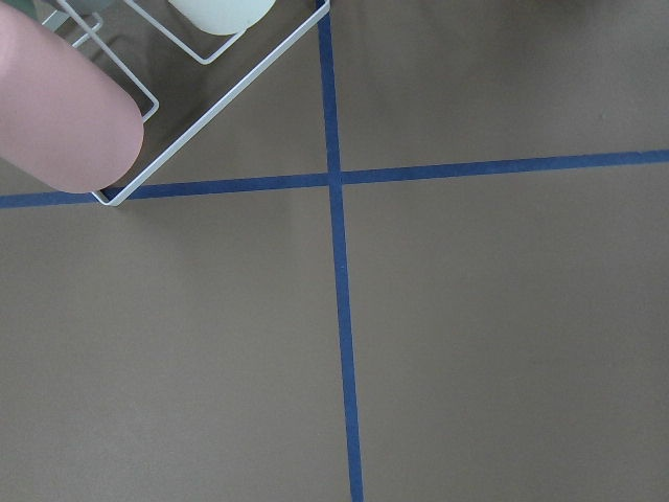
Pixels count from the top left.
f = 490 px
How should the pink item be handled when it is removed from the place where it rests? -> Grip it gently around its sides and lift it clear of the wire frame without knocking the neighbouring items.
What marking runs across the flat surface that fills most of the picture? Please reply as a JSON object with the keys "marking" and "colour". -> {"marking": "crossing straight lines", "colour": "blue"}
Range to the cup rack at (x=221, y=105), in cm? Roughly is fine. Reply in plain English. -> The distance between the lens and the cup rack at (x=221, y=105) is 37 centimetres.
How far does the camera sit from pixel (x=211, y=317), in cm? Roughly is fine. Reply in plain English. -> From the viewpoint of this photo, pixel (x=211, y=317) is 38 centimetres away.
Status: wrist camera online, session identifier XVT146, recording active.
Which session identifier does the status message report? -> Session identifier XVT146.
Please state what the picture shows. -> The picture shows a greyish-brown surface divided by blue lines, with a white wire rack holding a pink cup-like item and other pale items at the upper left.
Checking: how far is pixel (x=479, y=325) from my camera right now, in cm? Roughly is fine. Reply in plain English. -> The distance from the camera to pixel (x=479, y=325) is 38 centimetres.
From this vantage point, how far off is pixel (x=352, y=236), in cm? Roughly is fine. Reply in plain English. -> In camera coordinates, pixel (x=352, y=236) has a depth of 37 centimetres.
